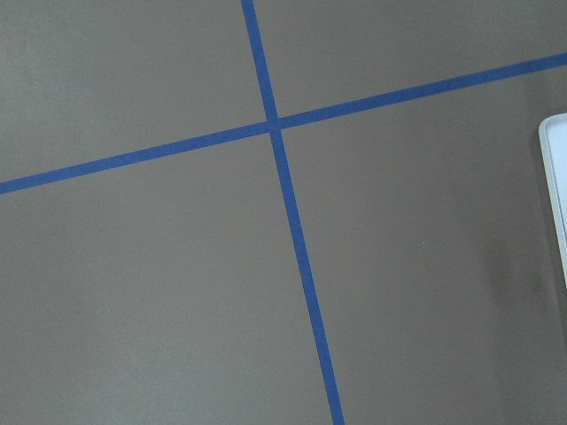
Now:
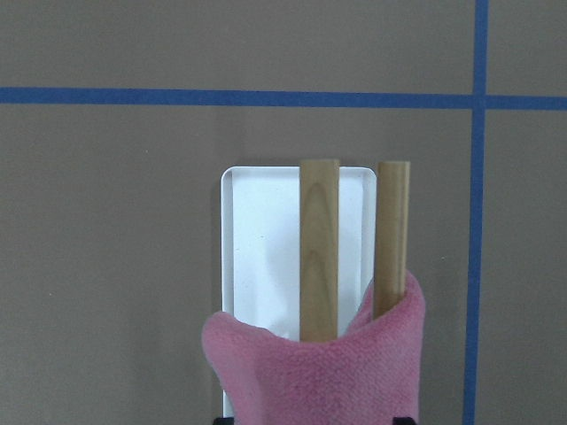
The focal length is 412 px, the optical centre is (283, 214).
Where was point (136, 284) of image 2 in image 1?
[486, 225]
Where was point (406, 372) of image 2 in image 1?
out of view
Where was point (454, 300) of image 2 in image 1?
out of view
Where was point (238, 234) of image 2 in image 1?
[560, 170]
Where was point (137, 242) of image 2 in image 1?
[481, 192]
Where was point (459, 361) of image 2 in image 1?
out of view
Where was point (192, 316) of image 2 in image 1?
[534, 243]
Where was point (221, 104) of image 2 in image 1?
[524, 74]
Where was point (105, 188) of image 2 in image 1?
[450, 156]
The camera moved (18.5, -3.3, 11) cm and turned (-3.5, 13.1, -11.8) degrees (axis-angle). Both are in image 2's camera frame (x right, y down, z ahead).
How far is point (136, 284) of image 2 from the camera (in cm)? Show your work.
In image 1: (486, 225)
Lens distortion: small
Without the rotation = (486, 225) rotated by (3.5, -13.1, 11.8) degrees = (376, 229)
Shift in x = 376 - 136 = 240 px
Pixels from centre = 376 - 283 = 93 px
Depth = (focal length · move right - pixels from centre · move ahead) / shift = (412 · 18.5 - 93 · 11) / 240 = (7622 - 1023) / 240 = 6599 / 240 = 27.5 cm
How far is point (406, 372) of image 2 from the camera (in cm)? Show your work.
In image 1: out of view, so can't triangulate
Depth by eye ≈ 16.6 cm
